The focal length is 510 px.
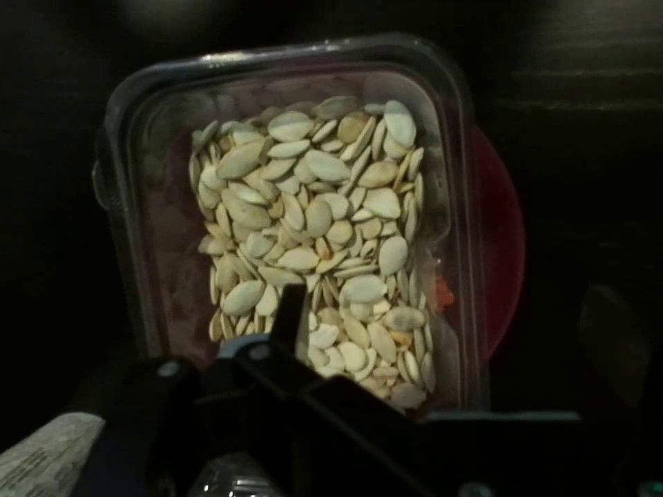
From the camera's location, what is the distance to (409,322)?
235mm

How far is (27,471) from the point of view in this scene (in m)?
0.252

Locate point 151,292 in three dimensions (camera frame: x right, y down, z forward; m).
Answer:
(-0.076, 0.019, 0.216)

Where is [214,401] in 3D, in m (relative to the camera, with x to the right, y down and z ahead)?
(-0.026, 0.033, 0.111)

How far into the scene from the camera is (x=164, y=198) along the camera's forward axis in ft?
0.721

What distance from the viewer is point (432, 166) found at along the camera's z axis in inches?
8.15

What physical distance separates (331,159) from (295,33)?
0.068 meters

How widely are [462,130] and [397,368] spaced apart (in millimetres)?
115

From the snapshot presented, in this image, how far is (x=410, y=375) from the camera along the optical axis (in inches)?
9.35

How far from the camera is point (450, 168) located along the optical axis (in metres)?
0.196

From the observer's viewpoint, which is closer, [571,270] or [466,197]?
[466,197]

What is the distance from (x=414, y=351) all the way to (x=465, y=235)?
67mm

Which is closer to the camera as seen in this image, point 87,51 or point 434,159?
point 434,159

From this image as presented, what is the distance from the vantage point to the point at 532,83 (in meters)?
0.234

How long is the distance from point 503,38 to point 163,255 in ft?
0.596

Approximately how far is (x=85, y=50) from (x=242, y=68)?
11.5 cm

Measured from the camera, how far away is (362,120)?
218mm

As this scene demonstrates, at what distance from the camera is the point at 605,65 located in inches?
9.00

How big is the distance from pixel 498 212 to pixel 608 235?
58mm

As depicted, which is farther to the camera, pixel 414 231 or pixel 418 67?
pixel 414 231

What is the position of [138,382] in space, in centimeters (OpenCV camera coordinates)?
(-3.9, 2.7, 10.4)
